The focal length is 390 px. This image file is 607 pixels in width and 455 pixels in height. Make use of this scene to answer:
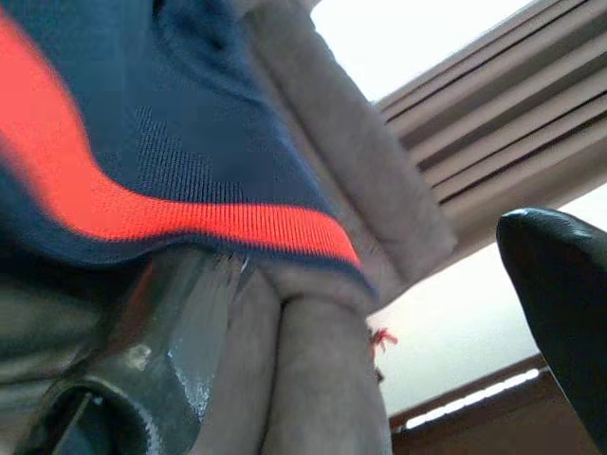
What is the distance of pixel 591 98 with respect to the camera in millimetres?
1049

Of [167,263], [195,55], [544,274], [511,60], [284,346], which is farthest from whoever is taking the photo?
[511,60]

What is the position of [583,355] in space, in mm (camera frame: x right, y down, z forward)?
(56, 27, 77)

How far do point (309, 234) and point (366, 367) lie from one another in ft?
2.834

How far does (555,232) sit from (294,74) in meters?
0.890

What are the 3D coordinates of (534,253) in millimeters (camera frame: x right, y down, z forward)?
(53, 7, 89)

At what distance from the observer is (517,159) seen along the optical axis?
3.664 feet

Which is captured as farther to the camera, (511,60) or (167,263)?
(511,60)

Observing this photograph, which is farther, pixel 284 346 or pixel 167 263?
pixel 284 346

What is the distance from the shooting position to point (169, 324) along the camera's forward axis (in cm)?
5.9

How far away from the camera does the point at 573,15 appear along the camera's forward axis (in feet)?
3.370

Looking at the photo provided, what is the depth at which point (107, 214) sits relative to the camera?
0.244ft

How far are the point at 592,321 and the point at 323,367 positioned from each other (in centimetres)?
79.8

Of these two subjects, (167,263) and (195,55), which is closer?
(167,263)

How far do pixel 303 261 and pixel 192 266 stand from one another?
0.080 ft

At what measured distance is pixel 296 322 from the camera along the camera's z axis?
0.873m

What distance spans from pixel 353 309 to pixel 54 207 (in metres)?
1.025

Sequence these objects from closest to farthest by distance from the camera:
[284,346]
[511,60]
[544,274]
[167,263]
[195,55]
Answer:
1. [167,263]
2. [544,274]
3. [195,55]
4. [284,346]
5. [511,60]

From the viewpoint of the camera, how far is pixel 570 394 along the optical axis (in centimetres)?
8.3

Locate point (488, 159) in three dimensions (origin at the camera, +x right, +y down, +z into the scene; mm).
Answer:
(542, -182, 1128)

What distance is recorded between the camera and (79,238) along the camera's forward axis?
2.76 inches

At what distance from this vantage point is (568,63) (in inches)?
41.25
